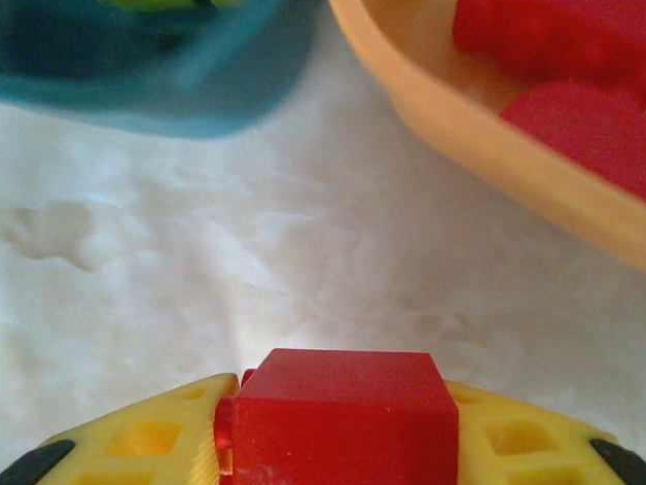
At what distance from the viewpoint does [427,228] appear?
0.139 meters

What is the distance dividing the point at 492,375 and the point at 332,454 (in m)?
0.087

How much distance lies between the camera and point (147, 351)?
155 millimetres

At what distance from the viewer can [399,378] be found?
0.078 meters

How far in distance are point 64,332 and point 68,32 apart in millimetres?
122

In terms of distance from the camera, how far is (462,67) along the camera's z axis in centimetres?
13.5

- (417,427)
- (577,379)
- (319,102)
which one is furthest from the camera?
(319,102)

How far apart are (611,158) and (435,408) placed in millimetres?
78

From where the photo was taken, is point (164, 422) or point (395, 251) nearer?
point (164, 422)

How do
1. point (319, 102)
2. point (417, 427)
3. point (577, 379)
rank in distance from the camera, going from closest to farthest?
point (417, 427) → point (577, 379) → point (319, 102)

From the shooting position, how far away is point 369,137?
14.5cm

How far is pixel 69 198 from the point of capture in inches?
6.52

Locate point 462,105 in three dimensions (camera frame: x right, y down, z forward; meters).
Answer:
(0.026, -0.026, 0.075)

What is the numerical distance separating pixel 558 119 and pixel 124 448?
119mm

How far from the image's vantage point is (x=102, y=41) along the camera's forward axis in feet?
0.531

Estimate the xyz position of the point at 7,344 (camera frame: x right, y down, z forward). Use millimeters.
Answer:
(-132, 43, 167)

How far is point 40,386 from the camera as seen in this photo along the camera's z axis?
0.162 m

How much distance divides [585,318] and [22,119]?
0.231 m

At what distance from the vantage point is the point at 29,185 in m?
0.170

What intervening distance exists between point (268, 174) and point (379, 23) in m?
0.062

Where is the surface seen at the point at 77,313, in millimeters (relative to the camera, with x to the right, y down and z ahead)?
(-99, 29, 162)

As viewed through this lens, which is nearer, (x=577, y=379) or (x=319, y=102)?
(x=577, y=379)

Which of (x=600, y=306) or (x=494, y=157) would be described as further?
(x=600, y=306)
